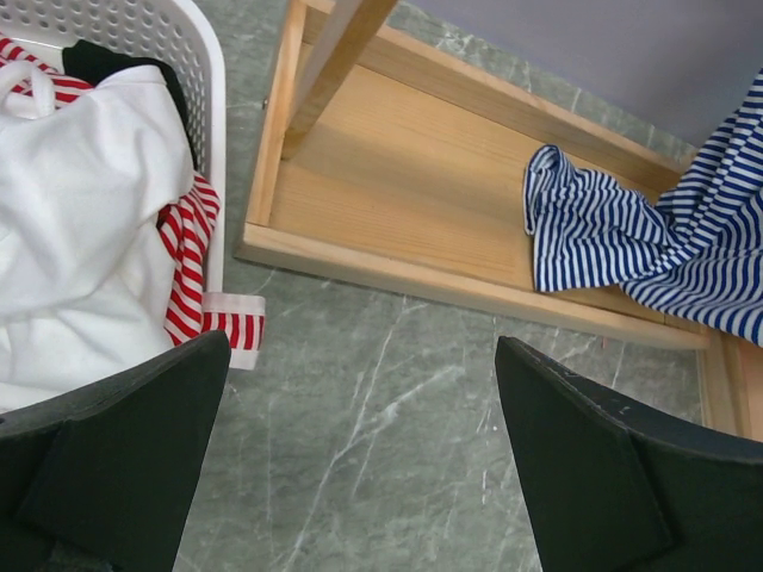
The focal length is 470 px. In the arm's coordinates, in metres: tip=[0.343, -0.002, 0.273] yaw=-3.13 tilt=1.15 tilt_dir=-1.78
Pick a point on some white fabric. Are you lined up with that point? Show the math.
White fabric: pixel (91, 169)
Where the gripper would land, going straight down: (234, 373)
Gap right in the image: about -0.092 m
Gap up in the image: about 0.075 m
Image right, in the arm's axes = (cos(yaw), sin(yaw)) = (cos(-3.13), sin(-3.13)) = (-1.000, -0.012)
Image up, in the arm's axes = (-sin(yaw), cos(yaw)) = (0.012, -1.000)
Move = gap right * image right + gap up * image up = -0.092 * (-1.000, -0.012) + 0.075 * (0.012, -1.000) = (0.093, -0.074) m
Goal = tip + move = (0.343, -0.002) + (0.093, -0.074) = (0.436, -0.076) m
Length of the move = sqrt(0.093^2 + (-0.074)^2) = 0.119 m
Lined up (within 0.02 m)? 0.119 >= 0.02, so no
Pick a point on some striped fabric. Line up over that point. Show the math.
Striped fabric: pixel (186, 221)
Where the gripper would land, going straight down: (234, 373)
Gap right in the image: about -0.052 m
Gap up in the image: about 0.075 m
Image right, in the arm's axes = (cos(yaw), sin(yaw)) = (cos(-3.13), sin(-3.13)) = (-1.000, -0.012)
Image up, in the arm's axes = (-sin(yaw), cos(yaw)) = (0.012, -1.000)
Move = gap right * image right + gap up * image up = -0.052 * (-1.000, -0.012) + 0.075 * (0.012, -1.000) = (0.053, -0.074) m
Goal = tip + move = (0.343, -0.002) + (0.053, -0.074) = (0.396, -0.076) m
Length of the move = sqrt(0.053^2 + (-0.074)^2) = 0.091 m
Lined up before moving (within 0.02 m)? 0.091 >= 0.02, so no
